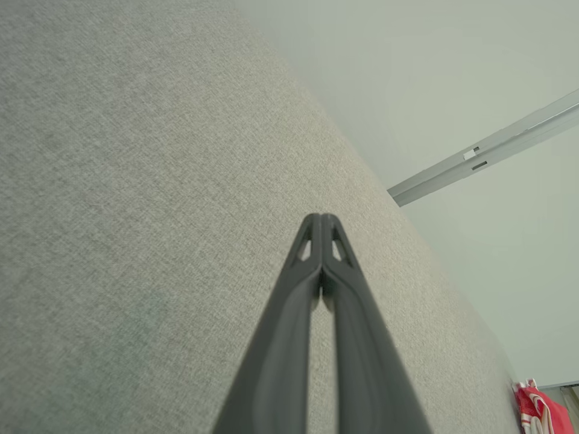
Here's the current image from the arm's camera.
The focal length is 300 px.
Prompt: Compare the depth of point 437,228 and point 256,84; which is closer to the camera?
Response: point 256,84

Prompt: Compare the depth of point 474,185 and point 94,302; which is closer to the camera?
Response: point 94,302

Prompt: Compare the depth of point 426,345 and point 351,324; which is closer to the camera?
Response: point 351,324

